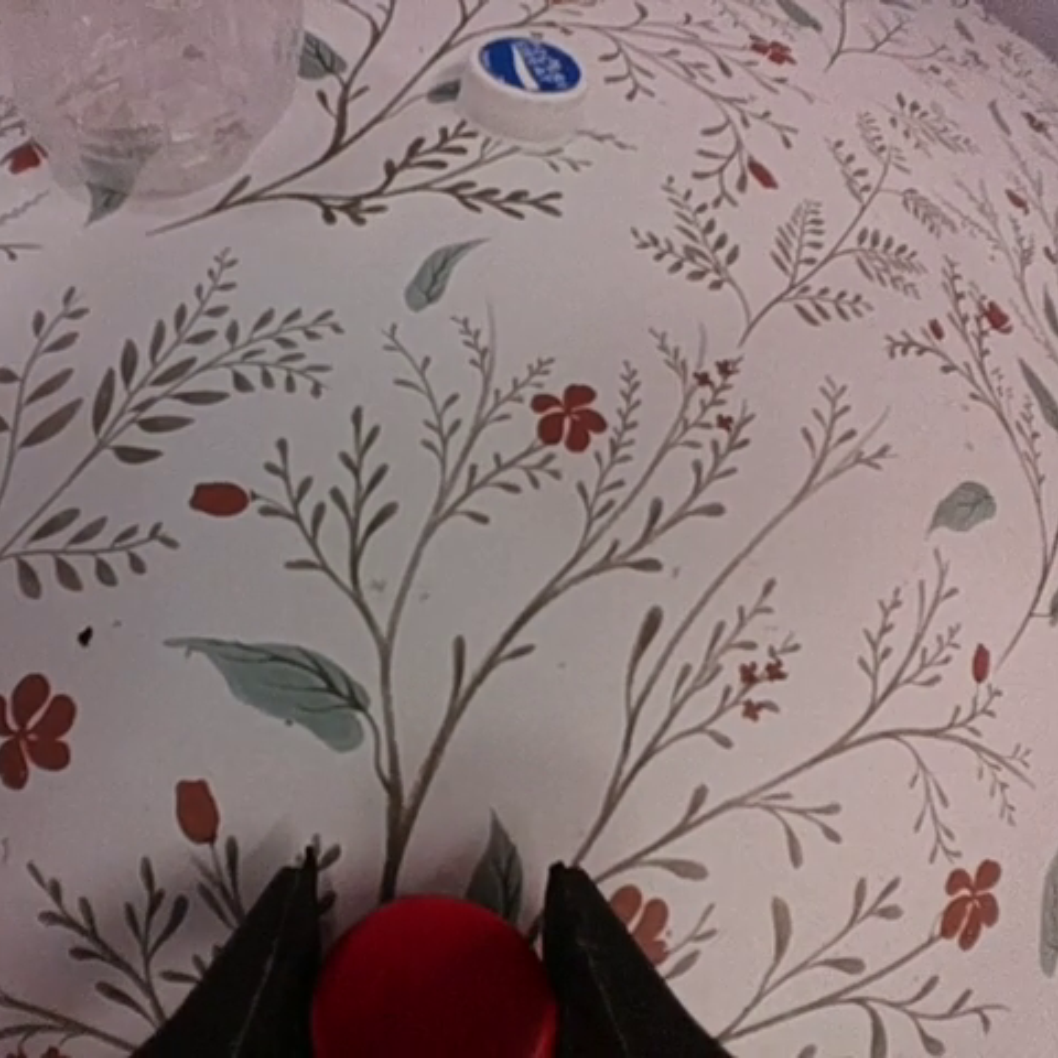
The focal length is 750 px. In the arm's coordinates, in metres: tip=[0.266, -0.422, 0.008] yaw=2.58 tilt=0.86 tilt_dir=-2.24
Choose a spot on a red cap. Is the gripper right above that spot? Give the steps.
Red cap: at (433, 986)
Going straight down, the gripper lands at: (431, 899)
Error right in the picture ≈ -0.001 m
Error up in the picture ≈ -0.010 m
Picture right, in the arm's axes = (cos(yaw), sin(yaw)) = (cos(2.58), sin(2.58)) = (-0.846, 0.533)
Picture up, in the arm's axes = (-sin(yaw), cos(yaw)) = (-0.533, -0.846)
Move = error right × picture right + error up × picture up = -0.001 × (-0.846, 0.533) + (-0.010) × (-0.533, -0.846) = (0.006, 0.008) m
New position = tip + move = (0.266, -0.422) + (0.006, 0.008) = (0.272, -0.414) m
Distance to move = √(0.006² + 0.008²) = 0.010 m
Lined up (within 0.02 m)? 0.010 < 0.02, so yes
